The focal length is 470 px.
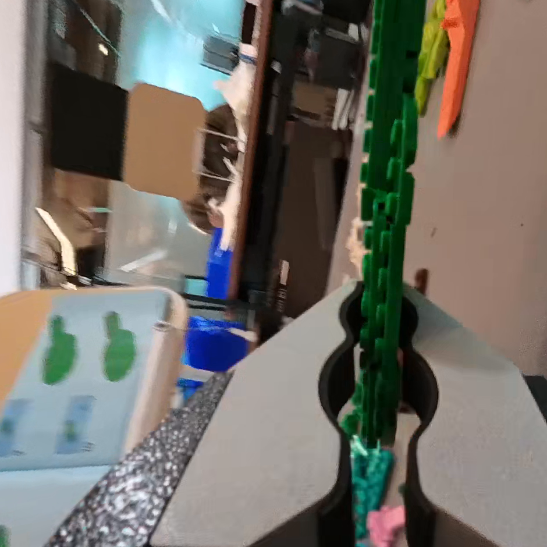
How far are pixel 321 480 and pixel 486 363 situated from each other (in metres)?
0.044

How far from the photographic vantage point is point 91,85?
164.9cm

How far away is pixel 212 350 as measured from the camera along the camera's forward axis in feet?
6.358

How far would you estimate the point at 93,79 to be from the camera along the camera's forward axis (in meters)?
1.647

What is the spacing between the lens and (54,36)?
393.7cm

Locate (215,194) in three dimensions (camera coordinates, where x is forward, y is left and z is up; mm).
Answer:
(2307, 228, 331)

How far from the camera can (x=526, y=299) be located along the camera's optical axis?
0.143m

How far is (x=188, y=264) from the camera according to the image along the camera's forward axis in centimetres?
409.2

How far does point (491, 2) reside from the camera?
218mm

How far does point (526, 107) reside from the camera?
0.549ft

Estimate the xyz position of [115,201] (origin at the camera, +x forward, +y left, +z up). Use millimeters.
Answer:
(4155, 1159, 506)

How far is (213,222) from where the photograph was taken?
2493 millimetres

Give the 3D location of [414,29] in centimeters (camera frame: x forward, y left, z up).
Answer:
(11.4, -3.5, 5.6)
